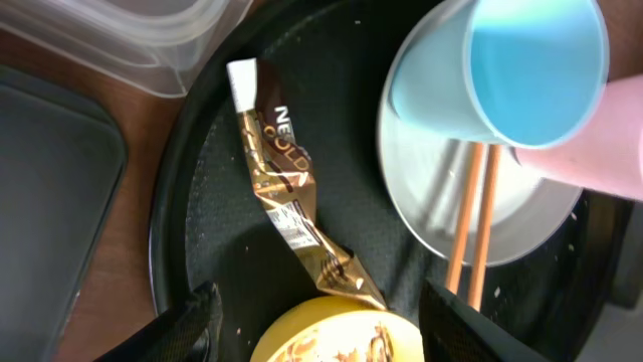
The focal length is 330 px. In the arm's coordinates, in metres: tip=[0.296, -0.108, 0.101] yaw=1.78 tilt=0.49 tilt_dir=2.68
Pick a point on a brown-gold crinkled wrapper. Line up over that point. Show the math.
Brown-gold crinkled wrapper: at (279, 164)
Where the gripper would land: (263, 221)
Error right in the picture ≈ 0.007 m
Error up in the picture ≈ 0.035 m
Picture right, in the arm's axes = (cos(yaw), sin(yaw)) = (cos(1.78), sin(1.78)) = (-0.208, 0.978)
Picture up, in the arm's axes = (-sin(yaw), cos(yaw)) = (-0.978, -0.208)
Move = error right × picture right + error up × picture up = 0.007 × (-0.208, 0.978) + 0.035 × (-0.978, -0.208) = (-0.036, 0.000) m
New position = tip + move = (0.296, -0.108) + (-0.036, 0.000) = (0.260, -0.108) m
Distance to move = √((-0.036)² + 0.000²) = 0.036 m
Lined up to begin with (within 0.02 m)? 0.036 ≥ 0.02, so no
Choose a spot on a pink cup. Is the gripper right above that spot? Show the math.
Pink cup: at (595, 162)
Where the gripper would land: (263, 221)
Error right in the picture ≈ 0.183 m
Error up in the picture ≈ 0.039 m
Picture right, in the arm's axes = (cos(yaw), sin(yaw)) = (cos(1.78), sin(1.78)) = (-0.208, 0.978)
Picture up, in the arm's axes = (-sin(yaw), cos(yaw)) = (-0.978, -0.208)
Move = error right × picture right + error up × picture up = 0.183 × (-0.208, 0.978) + 0.039 × (-0.978, -0.208) = (-0.076, 0.171) m
New position = tip + move = (0.296, -0.108) + (-0.076, 0.171) = (0.220, 0.063) m
Distance to move = √((-0.076)² + 0.171²) = 0.187 m
Lined up (within 0.02 m)? 0.187 ≥ 0.02, so no
